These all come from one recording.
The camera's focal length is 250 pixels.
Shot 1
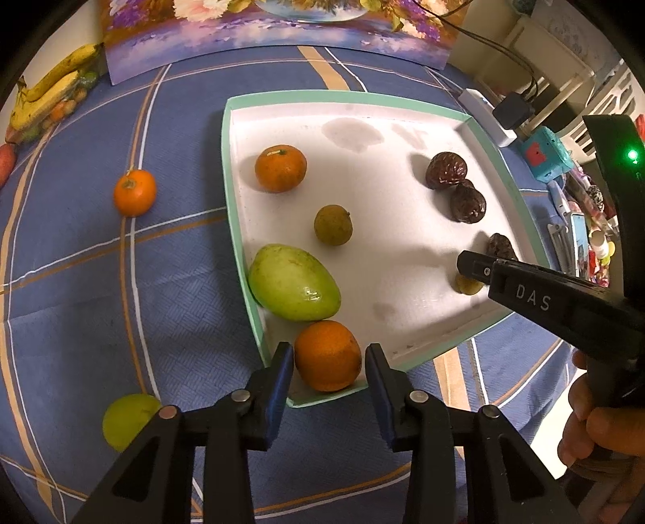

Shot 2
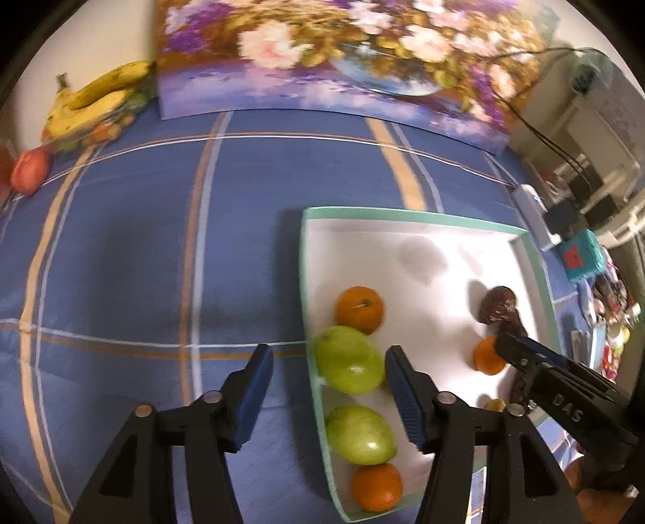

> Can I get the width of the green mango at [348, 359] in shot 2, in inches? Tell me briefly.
To grasp the green mango at [348, 359] in shot 2, the gripper must open about 1.4 inches.
